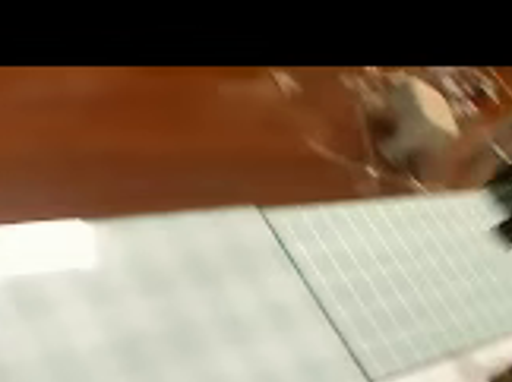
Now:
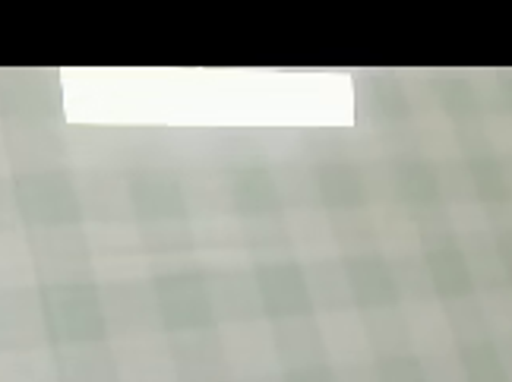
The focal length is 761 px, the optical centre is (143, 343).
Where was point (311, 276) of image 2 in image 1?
out of view
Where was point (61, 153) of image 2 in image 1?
out of view
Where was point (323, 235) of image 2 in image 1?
out of view
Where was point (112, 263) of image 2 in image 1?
out of view
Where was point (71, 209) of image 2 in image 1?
out of view
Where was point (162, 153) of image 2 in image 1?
out of view
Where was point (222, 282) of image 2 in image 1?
out of view
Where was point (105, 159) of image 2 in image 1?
out of view
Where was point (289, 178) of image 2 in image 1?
out of view
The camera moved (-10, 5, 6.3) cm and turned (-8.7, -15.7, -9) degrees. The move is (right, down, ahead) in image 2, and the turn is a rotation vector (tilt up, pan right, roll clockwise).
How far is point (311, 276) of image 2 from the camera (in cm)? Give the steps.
Same point in image 1: out of view, so can't triangulate
Depth by eye ≈ 54.4 cm
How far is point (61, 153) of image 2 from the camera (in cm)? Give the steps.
Same point in image 1: out of view, so can't triangulate
Depth by eye ≈ 50.4 cm
